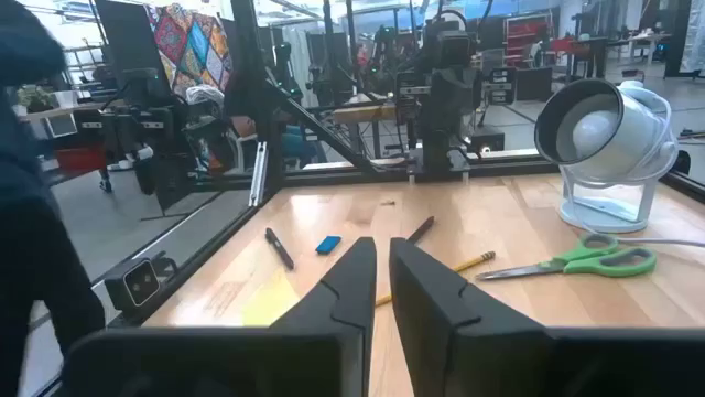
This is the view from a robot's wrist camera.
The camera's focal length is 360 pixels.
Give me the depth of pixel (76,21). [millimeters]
Roughly 3373 mm.

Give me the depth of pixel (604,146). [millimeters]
Roughly 396 mm.

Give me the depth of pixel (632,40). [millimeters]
Roughly 4225 mm.

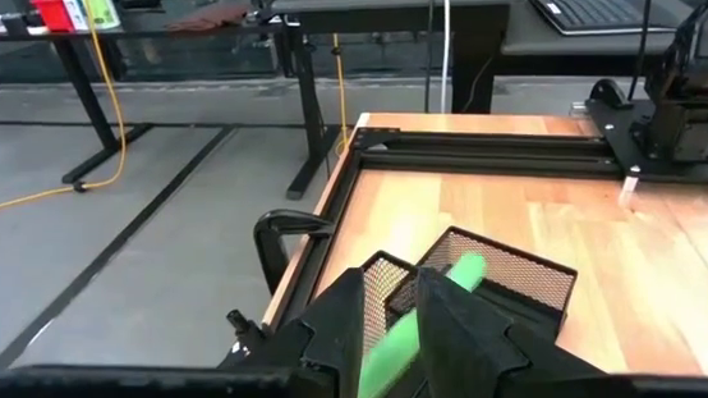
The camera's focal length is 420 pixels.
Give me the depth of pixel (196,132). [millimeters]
Roughly 2655 mm.

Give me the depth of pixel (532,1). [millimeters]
Roughly 905 mm.

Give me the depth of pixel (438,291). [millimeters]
Roughly 87 mm.

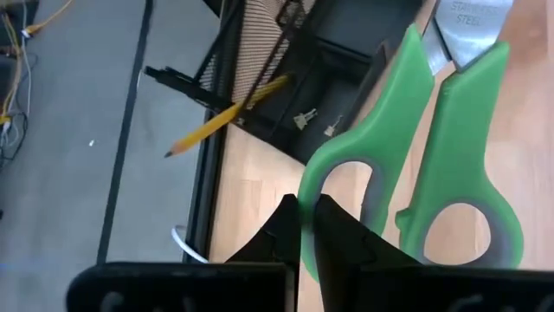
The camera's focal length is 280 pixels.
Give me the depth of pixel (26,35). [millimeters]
Roughly 2211 mm.

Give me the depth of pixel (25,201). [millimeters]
Roughly 1783 mm.

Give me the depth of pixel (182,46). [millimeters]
Roughly 1541 mm.

